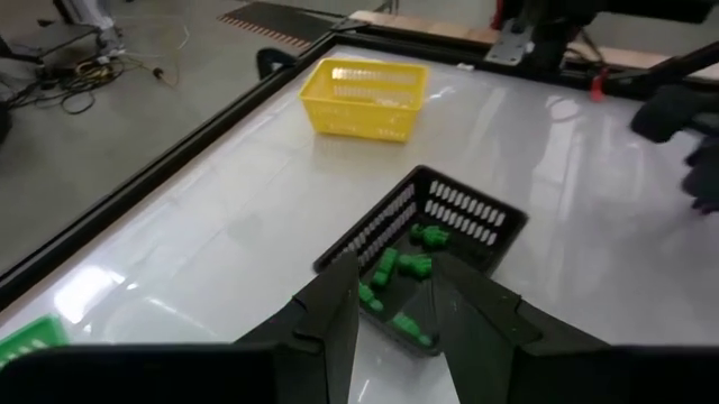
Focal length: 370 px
Query: Out of point (383, 31) and point (355, 296), which one is the farther away?
Result: point (383, 31)
Query: Can you tell me which is farther away, point (163, 76) or point (403, 45)?
Result: point (163, 76)
Query: Does point (189, 292) fall at a range of less than 0.22 m from the camera? True or false?
Result: false
Query: Calculate the distance from point (355, 296) to point (383, 31). Answer in m. Just the number.
Result: 0.693
Query: How far is point (548, 166) from where the picture was taken (m)? Just the number.
Result: 0.427
Query: How far do you reckon point (163, 76) is from point (548, 166) (m)? Just the number.
Result: 2.625
Query: If you measured straight from point (403, 45) to point (147, 360) with a ruler, what would you get (m)? Just the number.
Result: 0.673
